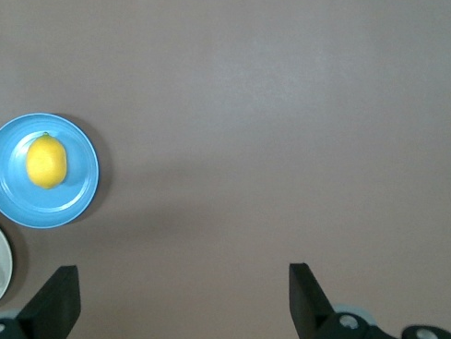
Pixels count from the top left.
bigger irl out of the lemon and the blue plate at [31, 206]: the blue plate
For the blue plate at [31, 206] to be centred across the width of the image, it must move to the right.
Shifting the blue plate at [31, 206] onto where the lemon at [45, 156] is means going, along the camera's axes, 1.9 inches to the right, 3.5 inches up and 2.1 inches back.
